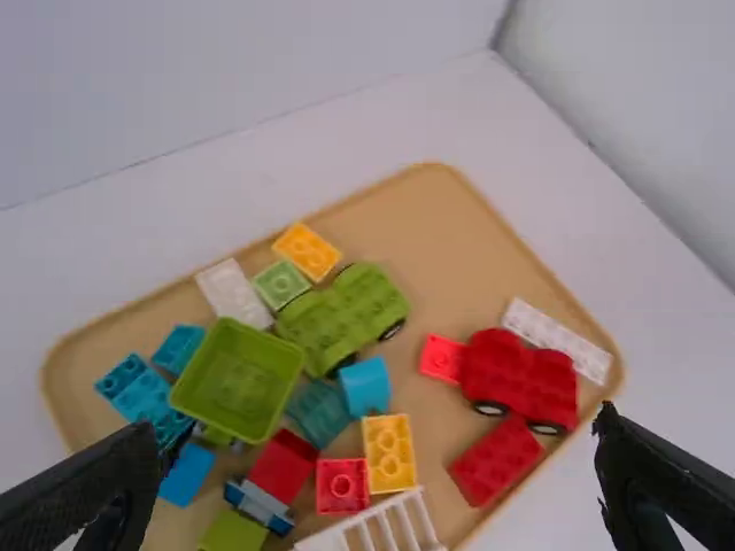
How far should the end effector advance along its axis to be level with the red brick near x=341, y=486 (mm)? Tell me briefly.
126 mm or so.

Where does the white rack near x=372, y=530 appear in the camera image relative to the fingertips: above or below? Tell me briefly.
In the camera image, the white rack near x=372, y=530 is below the fingertips.

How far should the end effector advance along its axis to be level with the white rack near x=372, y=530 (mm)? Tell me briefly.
111 mm or so.

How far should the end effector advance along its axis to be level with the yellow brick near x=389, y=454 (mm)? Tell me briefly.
146 mm or so.

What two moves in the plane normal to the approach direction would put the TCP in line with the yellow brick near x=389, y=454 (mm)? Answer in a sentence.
You'd go 8 mm right and 162 mm down.

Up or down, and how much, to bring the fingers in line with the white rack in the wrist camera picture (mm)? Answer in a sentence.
It's 191 mm down.

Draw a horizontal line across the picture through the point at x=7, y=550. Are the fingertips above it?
Yes.

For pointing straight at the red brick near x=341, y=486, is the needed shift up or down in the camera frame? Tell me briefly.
In the picture, down.

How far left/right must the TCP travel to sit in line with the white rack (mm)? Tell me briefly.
From here, 3 mm left.

